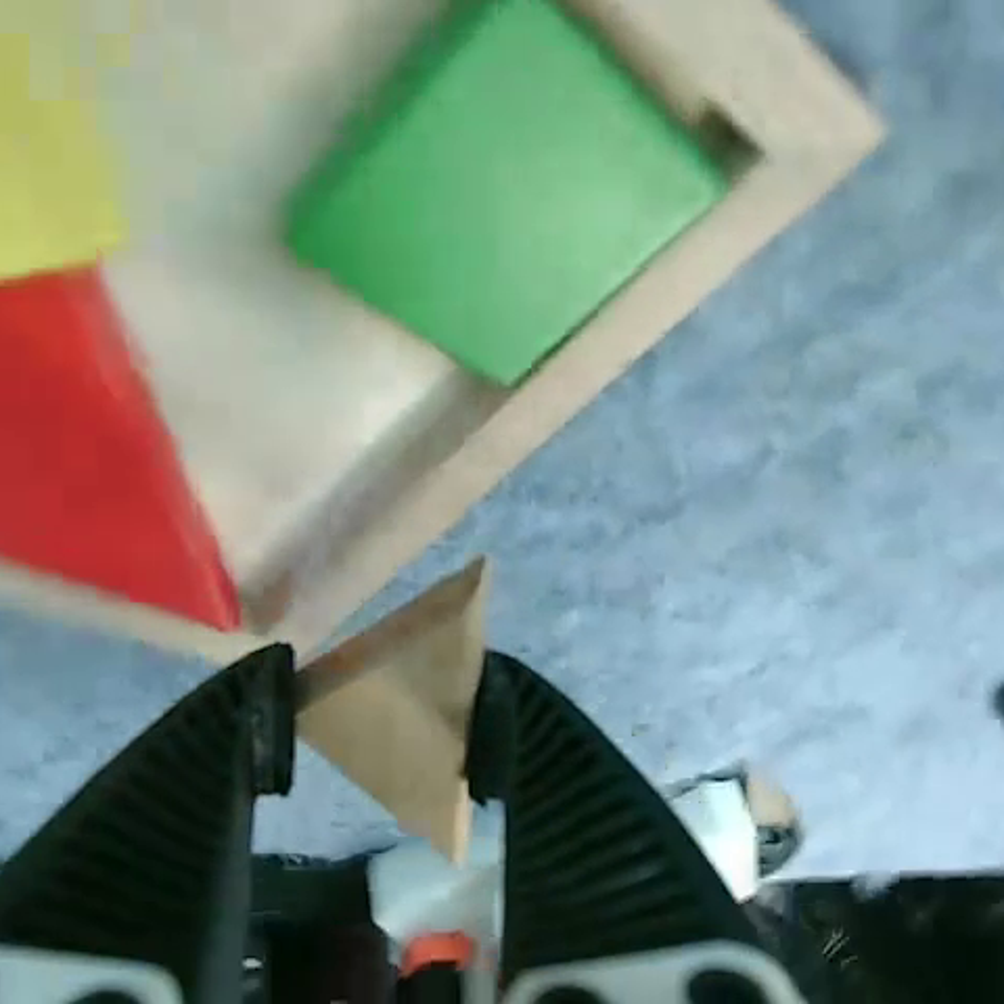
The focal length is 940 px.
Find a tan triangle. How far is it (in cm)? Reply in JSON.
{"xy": [402, 670], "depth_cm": 11.4}
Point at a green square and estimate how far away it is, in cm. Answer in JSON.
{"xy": [507, 185], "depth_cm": 9.9}
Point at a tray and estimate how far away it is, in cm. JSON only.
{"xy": [649, 314], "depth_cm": 11.6}
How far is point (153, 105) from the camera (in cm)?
9.7
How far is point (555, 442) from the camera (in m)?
0.143
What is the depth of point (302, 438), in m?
0.133
